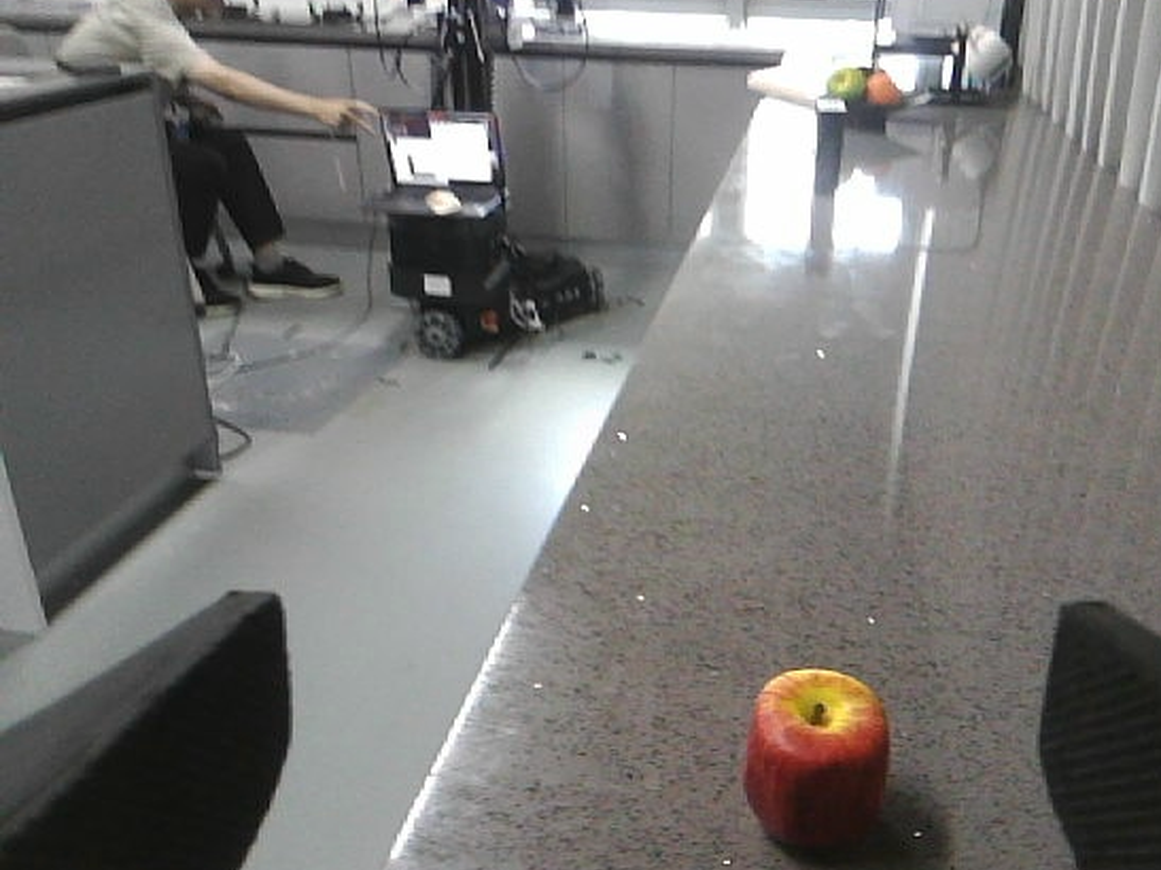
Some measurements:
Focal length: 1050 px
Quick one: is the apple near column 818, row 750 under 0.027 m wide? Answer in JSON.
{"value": false}
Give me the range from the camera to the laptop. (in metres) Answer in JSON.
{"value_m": 3.15}
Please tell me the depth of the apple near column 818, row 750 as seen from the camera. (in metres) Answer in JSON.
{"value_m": 0.44}
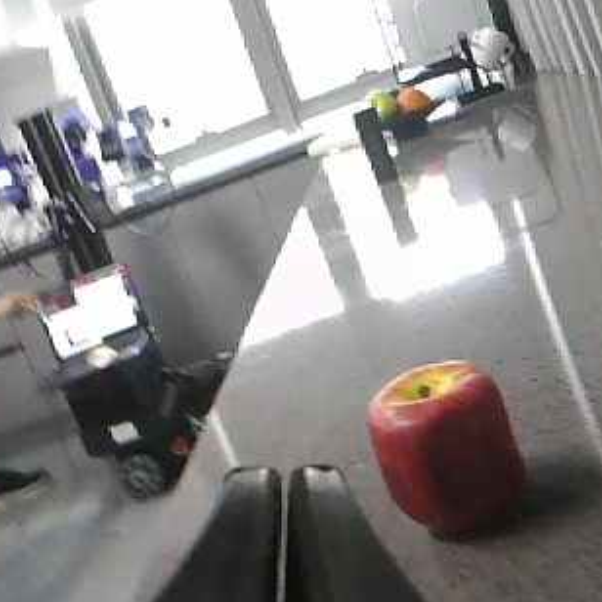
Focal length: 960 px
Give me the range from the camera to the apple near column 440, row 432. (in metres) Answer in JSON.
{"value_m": 0.40}
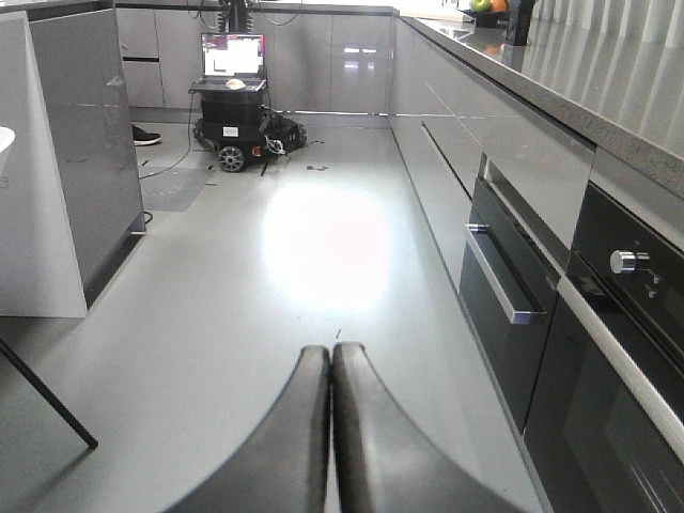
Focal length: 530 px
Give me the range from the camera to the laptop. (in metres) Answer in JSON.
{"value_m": 2.89}
